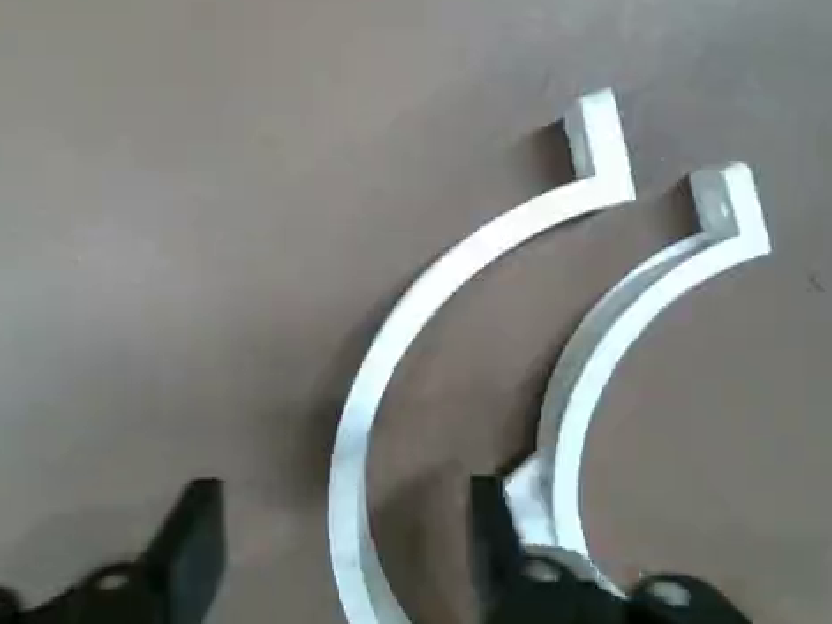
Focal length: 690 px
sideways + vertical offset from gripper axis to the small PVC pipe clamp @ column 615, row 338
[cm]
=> 6.3cm to the right, 3.5cm up
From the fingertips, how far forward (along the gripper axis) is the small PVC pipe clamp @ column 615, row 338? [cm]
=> 1.1cm
